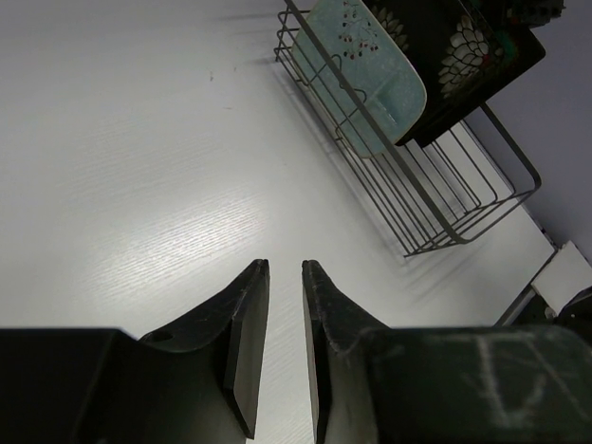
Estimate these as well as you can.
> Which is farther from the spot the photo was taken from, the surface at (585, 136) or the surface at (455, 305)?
The surface at (585, 136)
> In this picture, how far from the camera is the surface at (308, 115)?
0.555 meters
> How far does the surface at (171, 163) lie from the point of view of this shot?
0.424 meters
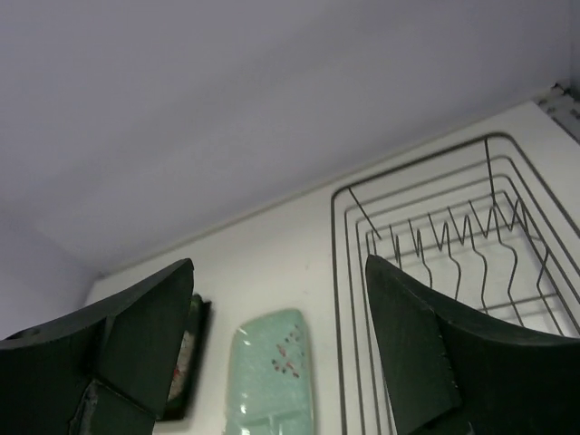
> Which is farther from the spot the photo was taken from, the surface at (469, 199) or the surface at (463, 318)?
The surface at (469, 199)
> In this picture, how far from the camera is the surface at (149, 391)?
0.105 meters
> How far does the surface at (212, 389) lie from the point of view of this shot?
0.559 meters
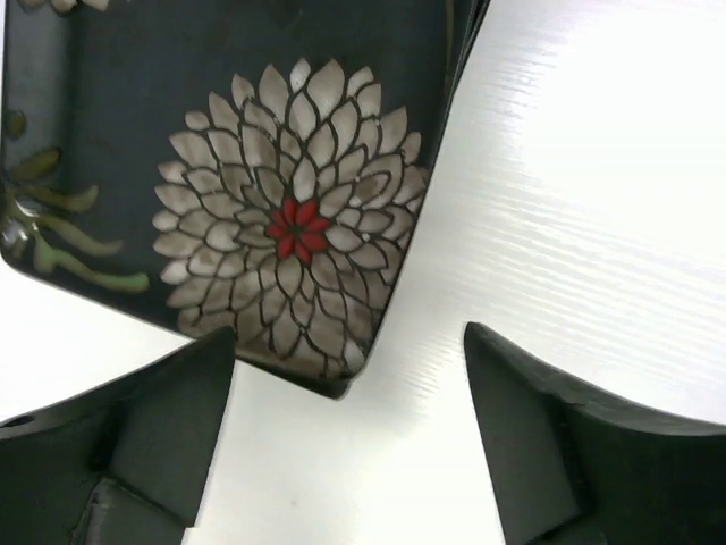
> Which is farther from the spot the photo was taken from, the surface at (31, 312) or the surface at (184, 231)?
The surface at (31, 312)
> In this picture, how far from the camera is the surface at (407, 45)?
0.163 meters
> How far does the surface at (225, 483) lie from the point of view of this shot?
0.263 meters
